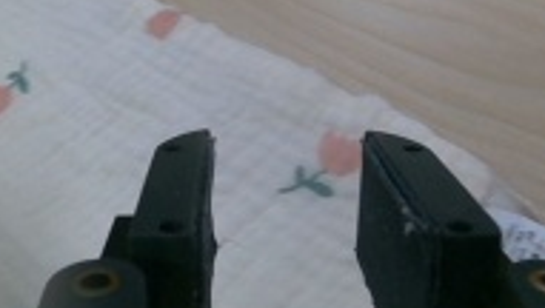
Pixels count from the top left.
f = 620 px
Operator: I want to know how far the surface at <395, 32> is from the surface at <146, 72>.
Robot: Roughly 0.095 m
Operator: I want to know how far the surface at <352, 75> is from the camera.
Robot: Roughly 0.222 m
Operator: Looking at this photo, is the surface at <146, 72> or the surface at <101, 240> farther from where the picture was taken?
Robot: The surface at <146, 72>
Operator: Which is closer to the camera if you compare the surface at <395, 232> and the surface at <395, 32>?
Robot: The surface at <395, 232>
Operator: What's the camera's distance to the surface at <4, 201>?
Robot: Roughly 0.214 m
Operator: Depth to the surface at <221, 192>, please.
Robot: Roughly 0.202 m
